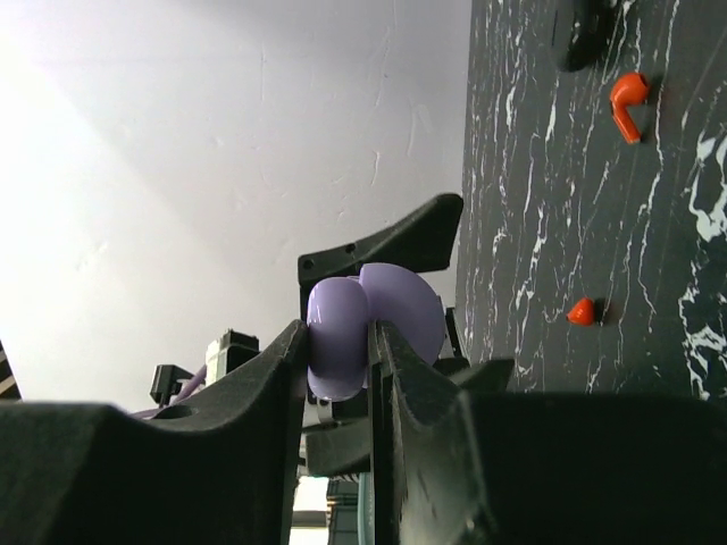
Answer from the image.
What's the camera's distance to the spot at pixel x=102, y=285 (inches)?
34.5 in.

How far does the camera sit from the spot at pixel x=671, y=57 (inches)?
7.7 in.

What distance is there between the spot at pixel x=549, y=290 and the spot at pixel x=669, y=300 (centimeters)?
14.5 cm.

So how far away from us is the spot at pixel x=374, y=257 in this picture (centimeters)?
27.6 cm.

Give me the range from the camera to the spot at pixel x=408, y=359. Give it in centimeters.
10.4 cm.

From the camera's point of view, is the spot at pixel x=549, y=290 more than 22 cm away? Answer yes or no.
Yes.

